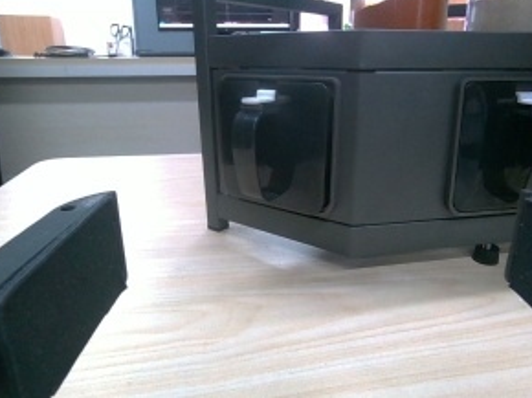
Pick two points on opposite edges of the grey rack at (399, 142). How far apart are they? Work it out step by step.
Physical size ≈ 13.9 cm
Opposite edges: (404, 253), (429, 32)
Size in pixels = √((429 - 404)² + (253 - 32)²) = 222 px
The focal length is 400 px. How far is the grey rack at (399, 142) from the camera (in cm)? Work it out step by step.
Distance = focal length × physical size / size in pixels = 400 × 13.9 / 222 = 25.0 cm
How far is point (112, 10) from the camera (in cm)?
319.3
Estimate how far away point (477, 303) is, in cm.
22.8
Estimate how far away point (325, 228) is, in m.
0.266
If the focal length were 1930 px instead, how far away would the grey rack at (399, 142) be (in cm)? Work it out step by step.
Distance = focal length × physical size / size in pixels = 1930 × 13.9 / 222 = 120.8 cm
